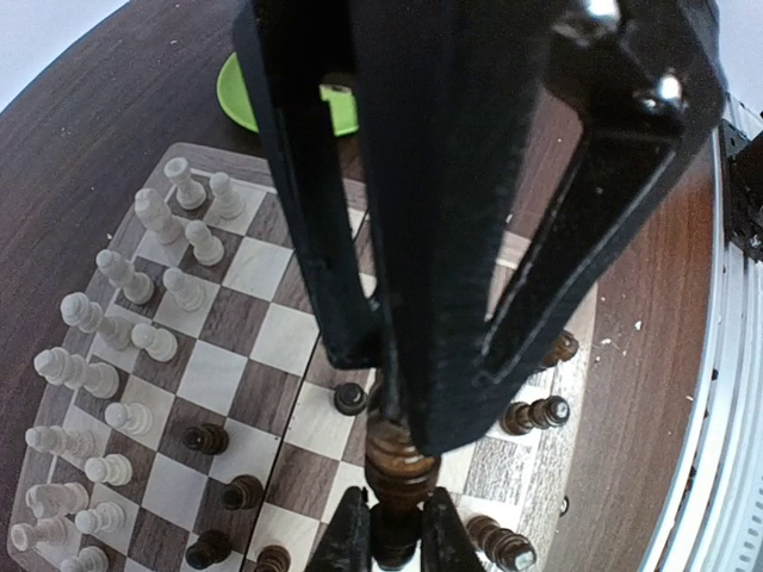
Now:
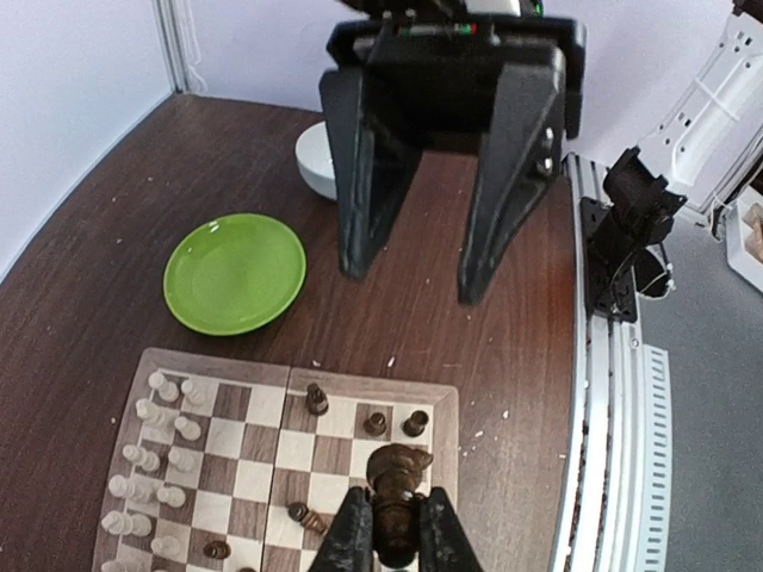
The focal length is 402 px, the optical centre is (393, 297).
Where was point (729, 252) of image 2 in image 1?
out of view
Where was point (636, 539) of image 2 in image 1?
[738, 526]
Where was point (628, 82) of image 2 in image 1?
out of view
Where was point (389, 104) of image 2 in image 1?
moved
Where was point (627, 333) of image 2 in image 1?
[761, 274]
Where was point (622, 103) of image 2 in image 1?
out of view
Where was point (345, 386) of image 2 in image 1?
hidden
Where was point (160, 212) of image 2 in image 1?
[231, 17]
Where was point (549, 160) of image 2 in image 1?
moved
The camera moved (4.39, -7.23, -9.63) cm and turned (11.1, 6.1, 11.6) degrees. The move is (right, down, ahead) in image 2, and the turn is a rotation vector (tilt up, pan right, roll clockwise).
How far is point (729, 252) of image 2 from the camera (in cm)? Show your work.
Same point in image 1: out of view, so can't triangulate
Estimated depth ≈ 50.5 cm
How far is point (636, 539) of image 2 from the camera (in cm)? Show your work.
Same point in image 1: (738, 526)
Lens distortion: too large to triangulate
Estimated depth ≈ 28.3 cm
